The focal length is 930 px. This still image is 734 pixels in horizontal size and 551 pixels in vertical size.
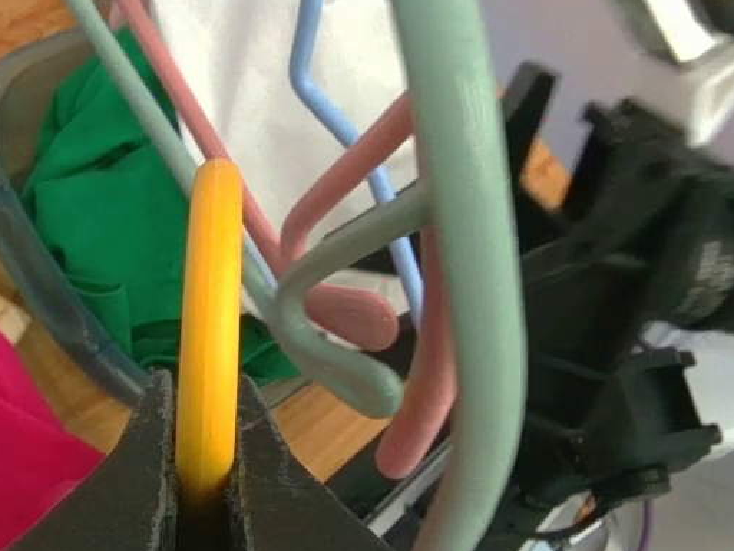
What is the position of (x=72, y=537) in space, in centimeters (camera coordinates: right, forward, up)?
(-2.7, 8.1, -2.4)

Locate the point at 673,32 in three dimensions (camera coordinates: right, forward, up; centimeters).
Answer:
(9.7, 32.3, 7.9)

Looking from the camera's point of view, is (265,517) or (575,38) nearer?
(265,517)

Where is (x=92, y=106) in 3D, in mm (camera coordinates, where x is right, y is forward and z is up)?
(-152, 495, 93)

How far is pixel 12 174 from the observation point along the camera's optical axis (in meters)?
0.49

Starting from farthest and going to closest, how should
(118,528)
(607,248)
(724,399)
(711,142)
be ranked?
(711,142) > (724,399) > (607,248) > (118,528)

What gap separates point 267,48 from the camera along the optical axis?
473mm

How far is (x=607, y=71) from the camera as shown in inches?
33.59

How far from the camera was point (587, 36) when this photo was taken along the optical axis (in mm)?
853

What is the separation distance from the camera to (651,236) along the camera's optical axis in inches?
12.16

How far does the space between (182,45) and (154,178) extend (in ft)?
0.24

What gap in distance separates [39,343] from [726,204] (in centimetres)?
37.7

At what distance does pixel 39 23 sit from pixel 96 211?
0.22 m

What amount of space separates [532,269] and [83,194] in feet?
0.88

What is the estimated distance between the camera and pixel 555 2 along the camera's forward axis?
0.85m

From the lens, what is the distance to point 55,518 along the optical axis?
0.279 ft

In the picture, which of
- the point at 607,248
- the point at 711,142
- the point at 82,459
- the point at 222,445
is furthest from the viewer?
the point at 711,142

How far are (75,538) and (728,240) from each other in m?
0.28

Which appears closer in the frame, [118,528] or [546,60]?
[118,528]

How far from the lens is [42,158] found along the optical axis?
1.628ft

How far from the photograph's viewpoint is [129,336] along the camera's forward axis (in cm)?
48.4

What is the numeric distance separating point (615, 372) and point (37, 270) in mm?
289

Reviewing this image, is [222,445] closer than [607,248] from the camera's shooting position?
Yes
